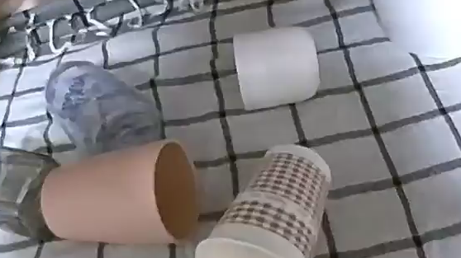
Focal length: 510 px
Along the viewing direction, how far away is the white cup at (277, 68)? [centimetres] It's roughly 39.5 cm from the lens.
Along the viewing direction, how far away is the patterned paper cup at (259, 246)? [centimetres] It's roughly 28.5 cm from the lens.
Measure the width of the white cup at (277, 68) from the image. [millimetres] Approximately 66 mm.
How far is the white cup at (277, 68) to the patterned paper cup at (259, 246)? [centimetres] Around 17.0 cm, point to point.
